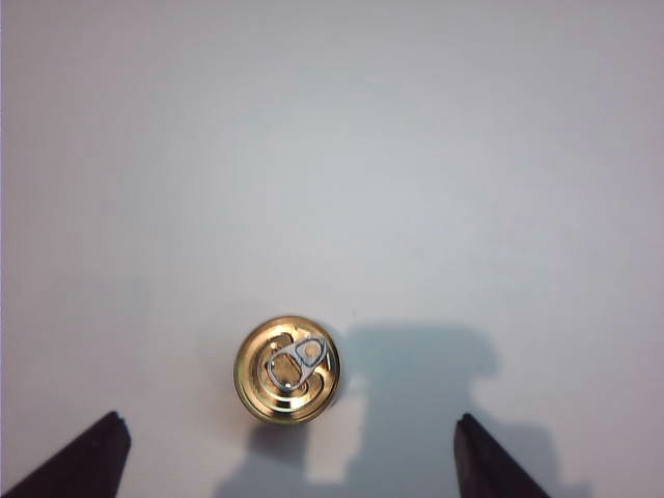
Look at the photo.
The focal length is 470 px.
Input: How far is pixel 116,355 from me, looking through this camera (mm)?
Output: 283 millimeters.
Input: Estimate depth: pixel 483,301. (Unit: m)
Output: 0.285 meters.
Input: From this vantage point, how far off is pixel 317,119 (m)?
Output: 0.339 meters.
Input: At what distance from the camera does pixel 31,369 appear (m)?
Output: 0.282 meters.
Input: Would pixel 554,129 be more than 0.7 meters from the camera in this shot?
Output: No.
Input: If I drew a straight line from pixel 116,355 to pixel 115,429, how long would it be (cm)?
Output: 21.3 centimeters.
